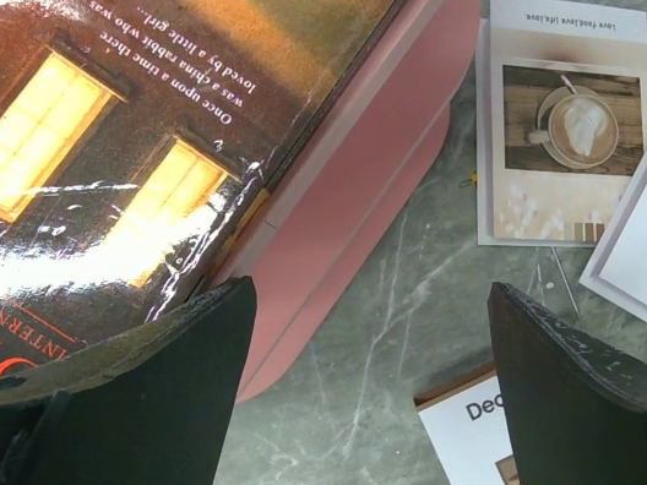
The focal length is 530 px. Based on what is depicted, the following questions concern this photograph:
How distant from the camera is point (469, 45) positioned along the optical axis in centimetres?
31.5

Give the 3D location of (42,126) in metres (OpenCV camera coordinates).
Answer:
(-0.066, -0.028, 0.133)

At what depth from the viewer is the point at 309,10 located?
0.134 meters

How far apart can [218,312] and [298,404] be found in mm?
392

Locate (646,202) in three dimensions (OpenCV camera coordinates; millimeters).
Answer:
(256, -31, 389)

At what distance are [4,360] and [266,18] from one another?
0.102 metres

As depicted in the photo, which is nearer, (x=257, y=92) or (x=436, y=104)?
(x=257, y=92)

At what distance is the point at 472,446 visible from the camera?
0.430m

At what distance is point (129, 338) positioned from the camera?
10.4cm

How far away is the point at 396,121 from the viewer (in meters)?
0.313

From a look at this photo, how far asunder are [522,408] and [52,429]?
0.286 feet

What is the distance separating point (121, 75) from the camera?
0.134 meters

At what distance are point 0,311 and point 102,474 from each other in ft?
0.229

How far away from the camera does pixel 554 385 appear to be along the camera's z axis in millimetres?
88

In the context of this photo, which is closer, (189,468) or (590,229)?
(189,468)

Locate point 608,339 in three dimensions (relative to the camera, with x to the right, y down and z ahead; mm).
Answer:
(267, 92, 467)

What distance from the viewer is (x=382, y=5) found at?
0.134 m

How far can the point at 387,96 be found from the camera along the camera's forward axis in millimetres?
316

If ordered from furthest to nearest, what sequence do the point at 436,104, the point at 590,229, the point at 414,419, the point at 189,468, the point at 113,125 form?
the point at 414,419 > the point at 590,229 > the point at 436,104 > the point at 113,125 > the point at 189,468

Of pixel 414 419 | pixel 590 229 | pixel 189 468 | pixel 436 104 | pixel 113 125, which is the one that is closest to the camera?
pixel 189 468

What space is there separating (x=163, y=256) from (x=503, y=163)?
36.0 centimetres

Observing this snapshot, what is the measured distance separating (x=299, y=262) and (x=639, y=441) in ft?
0.851
